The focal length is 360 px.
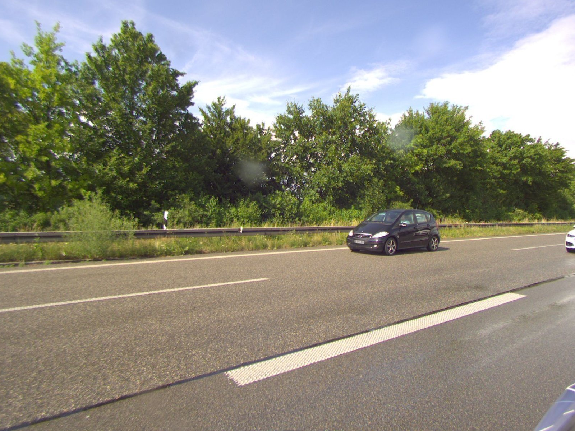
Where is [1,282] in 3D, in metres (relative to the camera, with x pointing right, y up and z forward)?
(-5.53, -1.24, 6.97)

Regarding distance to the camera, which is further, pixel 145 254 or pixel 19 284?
pixel 145 254

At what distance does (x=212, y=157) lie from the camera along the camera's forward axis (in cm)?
1975

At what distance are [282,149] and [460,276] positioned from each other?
19.5 meters

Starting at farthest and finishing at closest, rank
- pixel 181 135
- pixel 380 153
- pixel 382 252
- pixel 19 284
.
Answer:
1. pixel 380 153
2. pixel 181 135
3. pixel 382 252
4. pixel 19 284

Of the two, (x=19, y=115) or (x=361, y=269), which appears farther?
(x=19, y=115)

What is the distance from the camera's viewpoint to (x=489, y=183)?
112 ft

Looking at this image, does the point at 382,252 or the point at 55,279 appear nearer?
the point at 55,279

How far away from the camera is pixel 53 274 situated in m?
7.80

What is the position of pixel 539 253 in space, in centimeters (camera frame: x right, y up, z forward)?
(899, -130, 1263)

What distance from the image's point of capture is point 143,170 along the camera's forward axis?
14518mm

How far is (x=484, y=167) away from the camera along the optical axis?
91.6 ft

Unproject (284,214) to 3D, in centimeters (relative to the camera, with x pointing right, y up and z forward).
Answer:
(-18, 5, 1833)

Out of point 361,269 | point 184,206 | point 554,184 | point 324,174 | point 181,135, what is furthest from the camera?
point 554,184

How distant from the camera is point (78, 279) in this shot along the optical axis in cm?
717

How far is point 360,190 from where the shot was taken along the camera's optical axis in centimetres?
2336

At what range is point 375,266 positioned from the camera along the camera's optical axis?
913cm

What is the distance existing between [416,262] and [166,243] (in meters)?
7.87

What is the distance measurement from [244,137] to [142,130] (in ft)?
23.0

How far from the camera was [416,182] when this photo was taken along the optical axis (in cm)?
2693

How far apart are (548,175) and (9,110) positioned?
144ft

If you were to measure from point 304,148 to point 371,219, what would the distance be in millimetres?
12219

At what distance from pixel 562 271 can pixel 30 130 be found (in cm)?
1689
